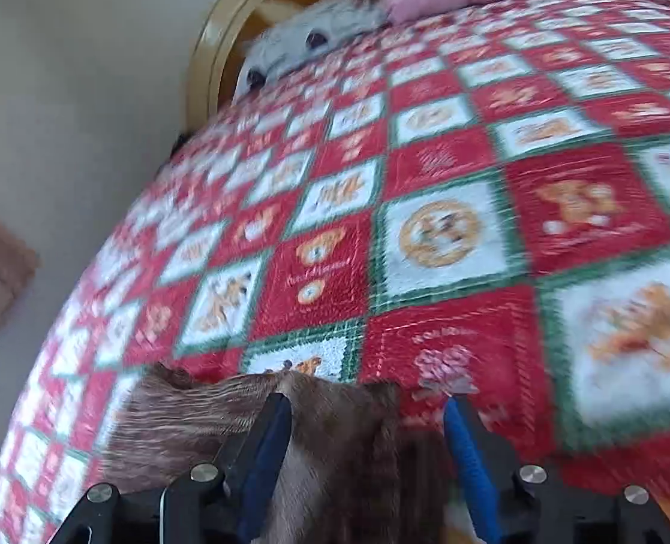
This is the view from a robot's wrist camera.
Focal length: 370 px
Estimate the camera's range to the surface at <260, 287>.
I'd estimate 0.283 meters.
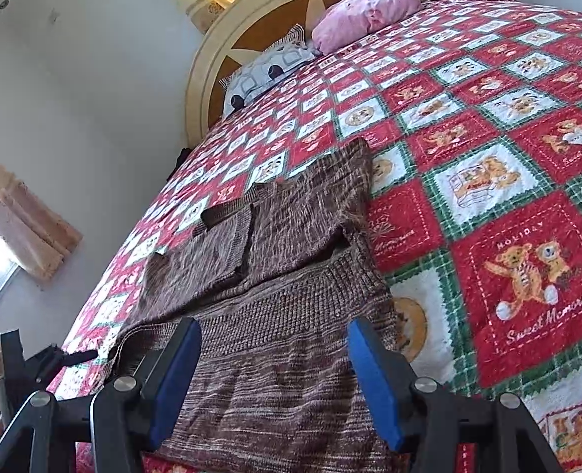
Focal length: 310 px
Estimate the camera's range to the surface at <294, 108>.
I'd estimate 0.757 meters.
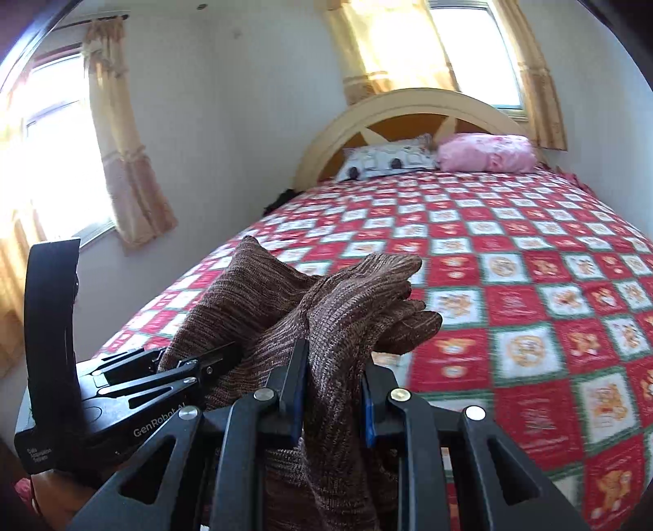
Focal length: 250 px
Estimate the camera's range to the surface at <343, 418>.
I'd estimate 0.079 meters.
